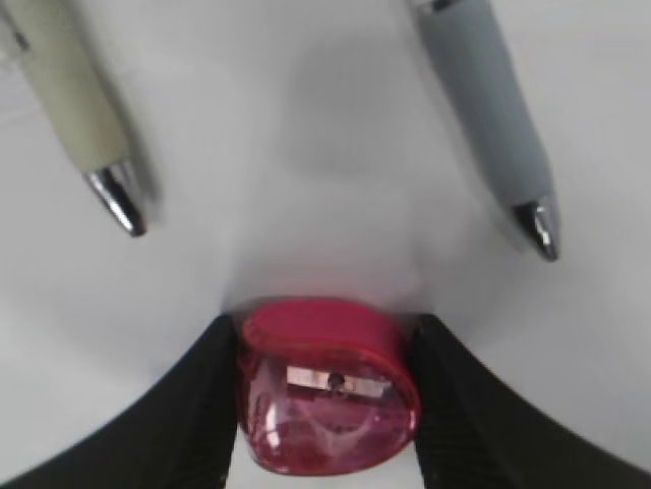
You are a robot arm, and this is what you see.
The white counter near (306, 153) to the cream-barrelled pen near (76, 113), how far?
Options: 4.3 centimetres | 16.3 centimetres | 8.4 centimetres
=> 4.3 centimetres
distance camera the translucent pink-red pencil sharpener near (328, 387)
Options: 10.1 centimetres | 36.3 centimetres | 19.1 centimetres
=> 10.1 centimetres
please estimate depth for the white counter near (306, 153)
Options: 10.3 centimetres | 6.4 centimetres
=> 10.3 centimetres
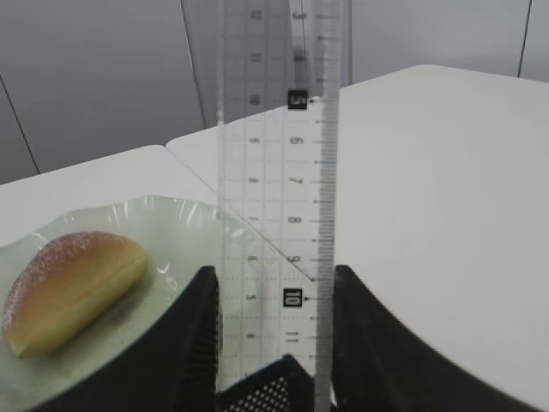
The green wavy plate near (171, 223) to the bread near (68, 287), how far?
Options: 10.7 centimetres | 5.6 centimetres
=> 10.7 centimetres
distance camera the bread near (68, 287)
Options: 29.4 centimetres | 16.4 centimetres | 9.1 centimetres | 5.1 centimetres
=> 29.4 centimetres
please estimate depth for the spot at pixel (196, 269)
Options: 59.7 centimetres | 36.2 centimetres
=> 36.2 centimetres
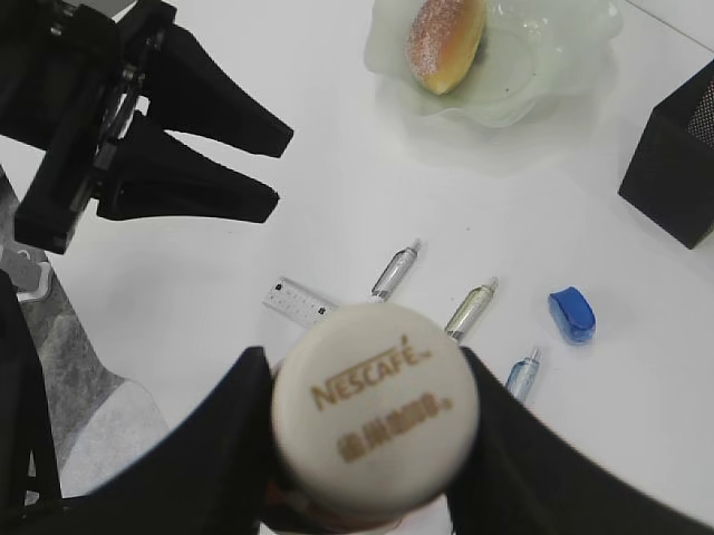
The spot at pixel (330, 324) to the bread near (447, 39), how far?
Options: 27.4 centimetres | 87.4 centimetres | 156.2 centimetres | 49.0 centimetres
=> 49.0 centimetres
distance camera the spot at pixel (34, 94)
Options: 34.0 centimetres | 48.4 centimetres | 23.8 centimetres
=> 23.8 centimetres
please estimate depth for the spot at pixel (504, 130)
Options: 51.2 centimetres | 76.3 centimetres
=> 51.2 centimetres
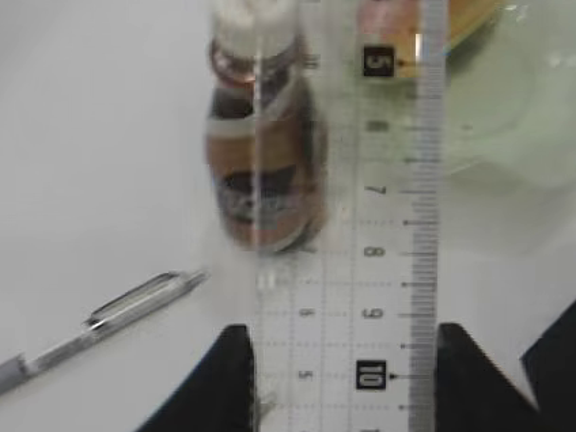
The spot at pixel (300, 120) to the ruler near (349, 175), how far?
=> 1.2 centimetres.
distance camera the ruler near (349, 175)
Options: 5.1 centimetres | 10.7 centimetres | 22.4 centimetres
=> 10.7 centimetres
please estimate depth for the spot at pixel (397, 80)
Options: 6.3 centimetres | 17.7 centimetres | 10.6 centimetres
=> 10.6 centimetres
